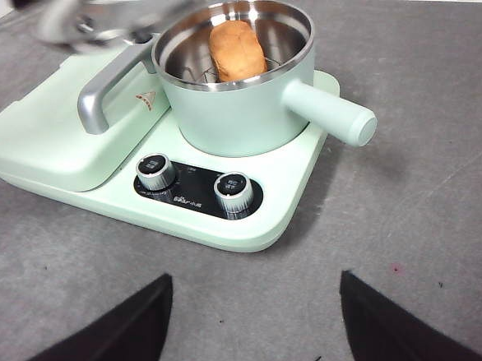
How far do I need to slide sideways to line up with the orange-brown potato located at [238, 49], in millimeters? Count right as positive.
-15
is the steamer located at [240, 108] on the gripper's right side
No
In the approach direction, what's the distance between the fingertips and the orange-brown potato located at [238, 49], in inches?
10.7
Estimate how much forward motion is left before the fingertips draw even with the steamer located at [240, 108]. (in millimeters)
228
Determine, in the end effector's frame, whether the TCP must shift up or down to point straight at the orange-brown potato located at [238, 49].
up
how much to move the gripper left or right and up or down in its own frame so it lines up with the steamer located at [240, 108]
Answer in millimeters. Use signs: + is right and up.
[-12, 26]
